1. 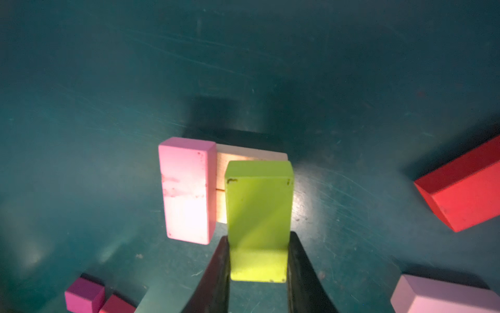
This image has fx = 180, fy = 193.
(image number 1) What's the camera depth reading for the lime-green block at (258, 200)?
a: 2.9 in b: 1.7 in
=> a
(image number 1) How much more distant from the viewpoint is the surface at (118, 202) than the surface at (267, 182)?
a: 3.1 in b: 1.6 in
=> a
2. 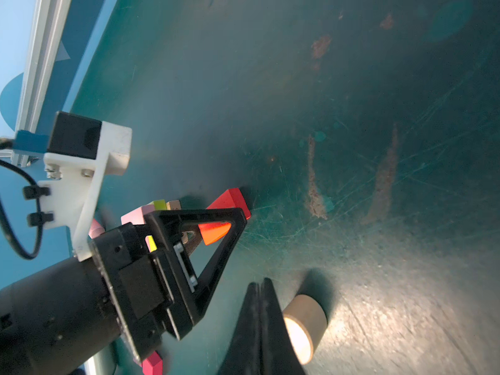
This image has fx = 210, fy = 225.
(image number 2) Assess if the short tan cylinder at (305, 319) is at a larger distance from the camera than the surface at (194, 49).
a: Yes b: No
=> b
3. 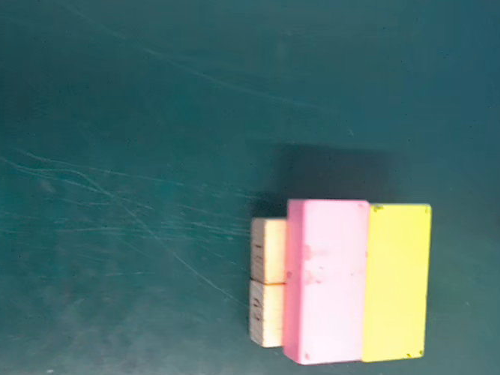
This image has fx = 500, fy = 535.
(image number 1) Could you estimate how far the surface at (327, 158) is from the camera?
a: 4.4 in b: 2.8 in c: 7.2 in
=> a
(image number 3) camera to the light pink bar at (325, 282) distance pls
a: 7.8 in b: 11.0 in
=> a
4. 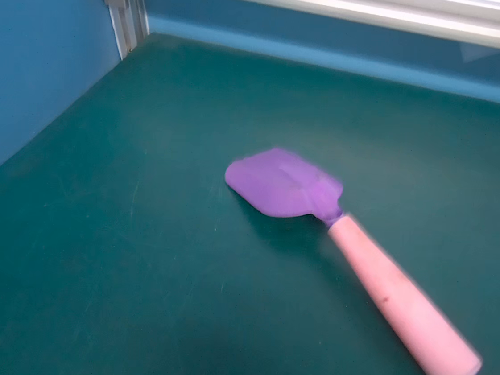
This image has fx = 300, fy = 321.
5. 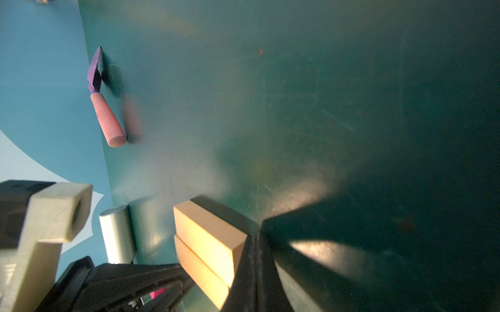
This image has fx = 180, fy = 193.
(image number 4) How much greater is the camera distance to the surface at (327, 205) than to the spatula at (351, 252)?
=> 1.0 in
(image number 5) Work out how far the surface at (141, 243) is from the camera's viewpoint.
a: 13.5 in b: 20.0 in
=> a
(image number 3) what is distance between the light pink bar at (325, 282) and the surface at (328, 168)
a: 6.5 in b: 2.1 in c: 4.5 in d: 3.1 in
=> b
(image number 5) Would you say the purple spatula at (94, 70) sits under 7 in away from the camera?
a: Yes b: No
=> b
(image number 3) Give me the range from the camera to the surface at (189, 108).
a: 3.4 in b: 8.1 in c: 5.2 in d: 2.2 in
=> b
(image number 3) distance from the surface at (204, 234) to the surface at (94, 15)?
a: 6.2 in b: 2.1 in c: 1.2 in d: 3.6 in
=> d
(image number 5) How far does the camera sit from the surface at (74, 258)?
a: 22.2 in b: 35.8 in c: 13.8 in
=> a
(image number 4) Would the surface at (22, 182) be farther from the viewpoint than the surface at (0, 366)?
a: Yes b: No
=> a
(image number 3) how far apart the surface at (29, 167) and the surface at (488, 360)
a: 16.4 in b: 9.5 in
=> b
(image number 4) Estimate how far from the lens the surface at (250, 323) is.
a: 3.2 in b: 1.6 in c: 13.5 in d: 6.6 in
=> d
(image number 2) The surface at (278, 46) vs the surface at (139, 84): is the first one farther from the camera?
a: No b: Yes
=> a
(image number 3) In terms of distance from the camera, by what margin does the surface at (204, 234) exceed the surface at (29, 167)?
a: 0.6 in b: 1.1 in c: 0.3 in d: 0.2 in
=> b
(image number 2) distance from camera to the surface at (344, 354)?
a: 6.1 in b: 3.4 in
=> a
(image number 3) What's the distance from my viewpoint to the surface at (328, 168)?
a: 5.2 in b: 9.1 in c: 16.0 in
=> b
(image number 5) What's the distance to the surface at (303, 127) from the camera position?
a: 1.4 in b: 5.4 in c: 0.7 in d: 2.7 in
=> d
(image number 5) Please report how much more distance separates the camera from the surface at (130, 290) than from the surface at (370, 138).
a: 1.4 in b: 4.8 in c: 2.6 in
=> c
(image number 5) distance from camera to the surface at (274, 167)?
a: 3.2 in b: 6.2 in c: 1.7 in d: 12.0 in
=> a
